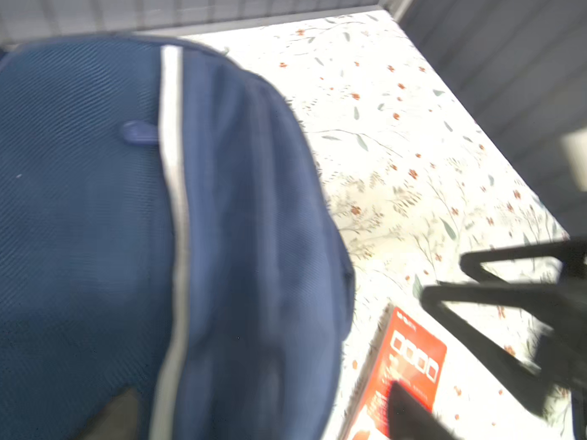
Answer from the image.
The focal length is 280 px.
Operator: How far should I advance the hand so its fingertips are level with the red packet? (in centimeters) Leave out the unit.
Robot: 16.3
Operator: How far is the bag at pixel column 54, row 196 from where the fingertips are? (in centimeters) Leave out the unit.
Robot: 12.8
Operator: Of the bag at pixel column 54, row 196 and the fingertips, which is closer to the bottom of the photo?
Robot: The fingertips.
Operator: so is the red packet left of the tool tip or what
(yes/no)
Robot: No.
